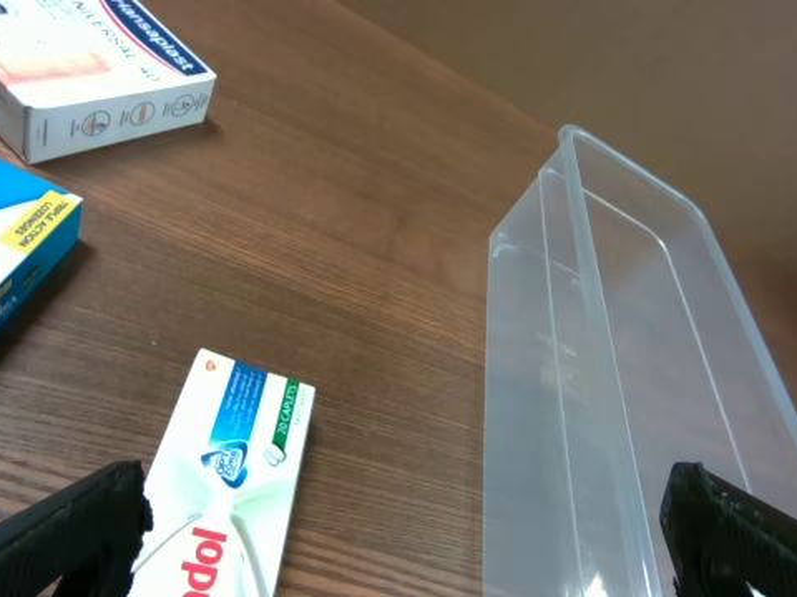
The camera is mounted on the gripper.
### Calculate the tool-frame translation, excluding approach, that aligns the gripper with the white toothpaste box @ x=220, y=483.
0.065 metres left, 0.069 metres down.

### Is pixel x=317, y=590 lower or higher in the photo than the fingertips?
Lower.

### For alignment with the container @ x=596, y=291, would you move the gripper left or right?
Right.

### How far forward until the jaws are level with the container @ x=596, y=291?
0.151 metres.

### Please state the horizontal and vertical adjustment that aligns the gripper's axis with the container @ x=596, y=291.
0.086 metres right, 0.032 metres down.

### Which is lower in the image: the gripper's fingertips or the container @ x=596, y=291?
The gripper's fingertips.

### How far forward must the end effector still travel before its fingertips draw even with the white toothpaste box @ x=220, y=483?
0.070 metres.

